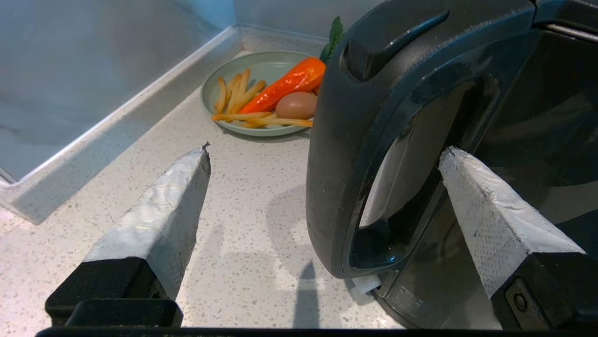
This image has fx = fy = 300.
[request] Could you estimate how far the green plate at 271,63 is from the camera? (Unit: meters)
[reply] Close to 0.509 meters.
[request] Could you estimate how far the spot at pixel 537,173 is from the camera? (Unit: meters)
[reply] Close to 0.114 meters.
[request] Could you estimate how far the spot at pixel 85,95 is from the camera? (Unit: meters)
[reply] Close to 0.342 meters.
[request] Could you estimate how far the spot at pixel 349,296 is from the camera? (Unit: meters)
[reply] Close to 0.267 meters.
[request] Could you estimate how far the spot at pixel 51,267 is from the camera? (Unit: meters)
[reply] Close to 0.289 meters.
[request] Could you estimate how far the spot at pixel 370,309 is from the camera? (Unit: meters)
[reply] Close to 0.260 meters.
